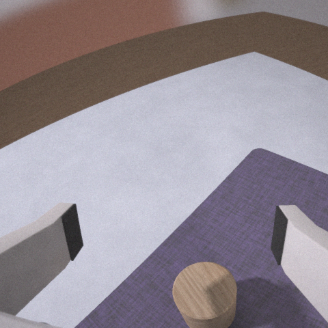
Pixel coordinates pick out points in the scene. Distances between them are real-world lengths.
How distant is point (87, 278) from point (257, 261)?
178 millimetres

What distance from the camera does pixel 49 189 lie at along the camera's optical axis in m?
0.39

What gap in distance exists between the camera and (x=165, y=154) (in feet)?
1.30

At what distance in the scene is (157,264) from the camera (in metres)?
0.26

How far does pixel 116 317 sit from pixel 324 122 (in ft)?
1.36

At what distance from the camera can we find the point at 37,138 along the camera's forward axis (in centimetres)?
51.4

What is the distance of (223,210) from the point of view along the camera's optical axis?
11.75 inches

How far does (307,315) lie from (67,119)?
1.778ft

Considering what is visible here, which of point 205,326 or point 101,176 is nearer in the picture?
point 205,326

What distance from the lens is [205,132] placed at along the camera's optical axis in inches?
16.57

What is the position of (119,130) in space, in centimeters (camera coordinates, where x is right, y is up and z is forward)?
(-8.0, 5.8, 47.1)

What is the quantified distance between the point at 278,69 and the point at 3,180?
2.071ft

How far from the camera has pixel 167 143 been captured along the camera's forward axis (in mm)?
415

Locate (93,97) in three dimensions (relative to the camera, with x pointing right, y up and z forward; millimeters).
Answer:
(-709, 651, 2583)

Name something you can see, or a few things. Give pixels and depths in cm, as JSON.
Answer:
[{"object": "cylinder", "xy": [205, 295], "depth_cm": 17.4}]

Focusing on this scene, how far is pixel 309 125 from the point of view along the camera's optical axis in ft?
1.28
